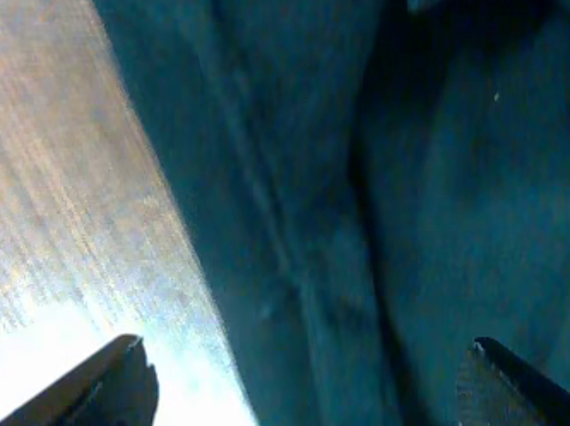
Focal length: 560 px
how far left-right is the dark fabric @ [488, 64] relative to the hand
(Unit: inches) Approximately 1.5 in to the right.
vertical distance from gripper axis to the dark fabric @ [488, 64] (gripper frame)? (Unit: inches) It's 1.7 in up.
